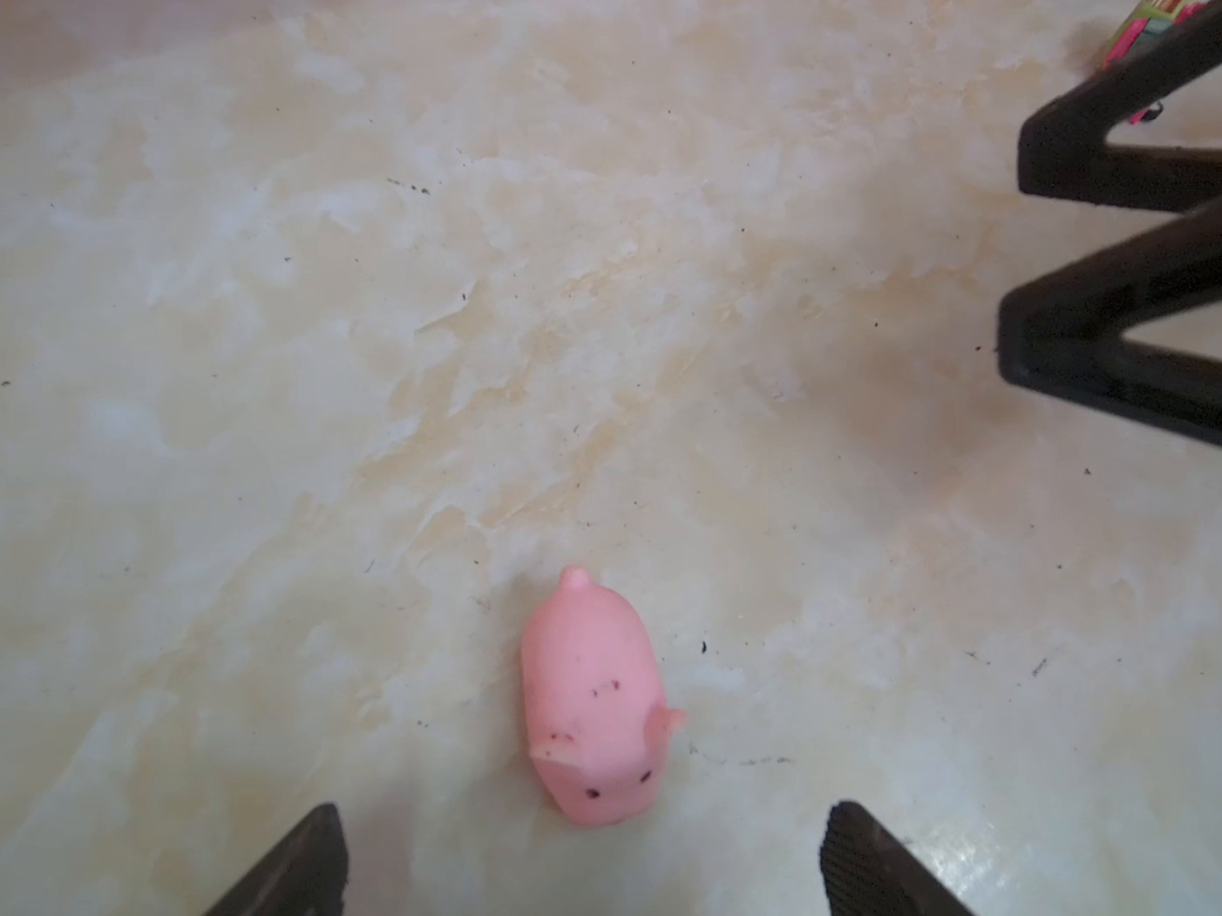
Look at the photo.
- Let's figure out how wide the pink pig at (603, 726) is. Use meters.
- 0.029 meters
